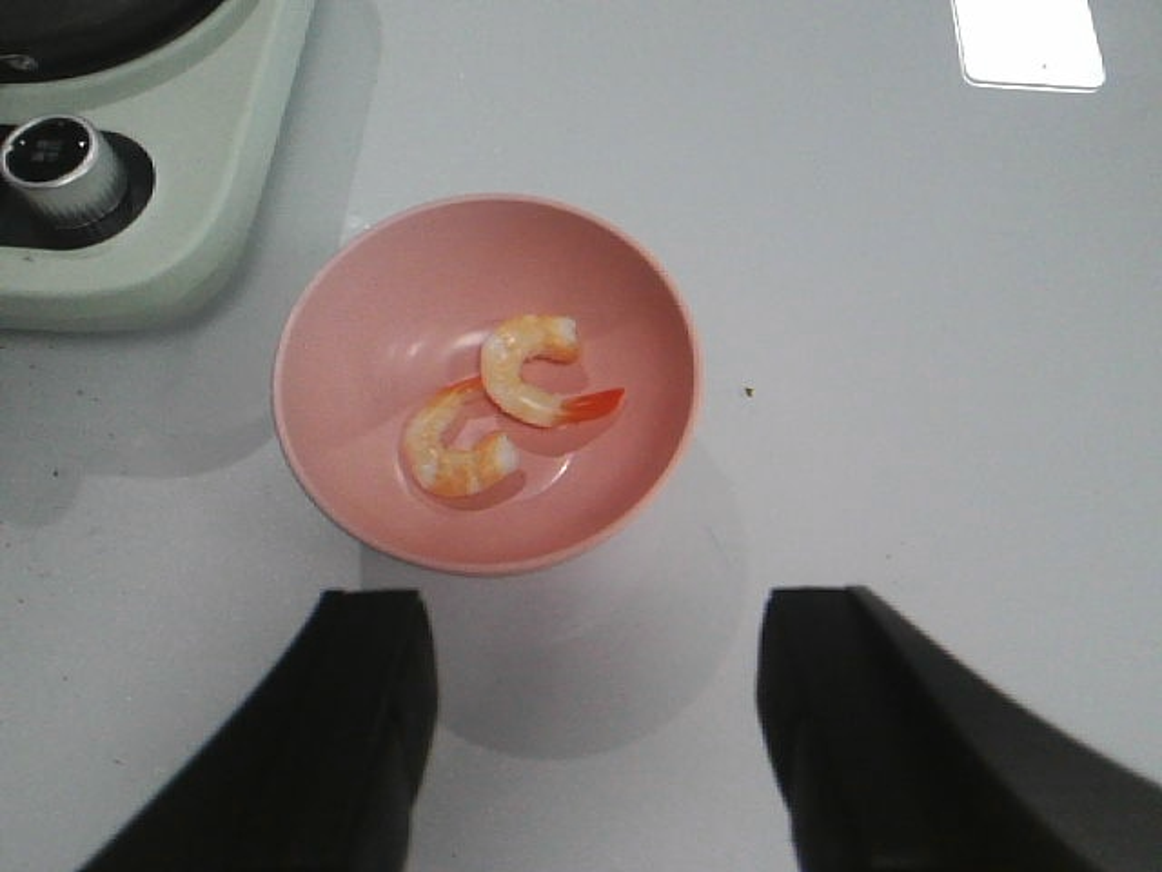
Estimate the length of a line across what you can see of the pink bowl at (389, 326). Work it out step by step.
True size ≈ 13.4 cm
Edges: (273, 385), (699, 385)
Apparent size = 699 − 273 = 426 px
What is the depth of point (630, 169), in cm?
39.1
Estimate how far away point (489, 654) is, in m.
0.301
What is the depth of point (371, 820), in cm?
8.1
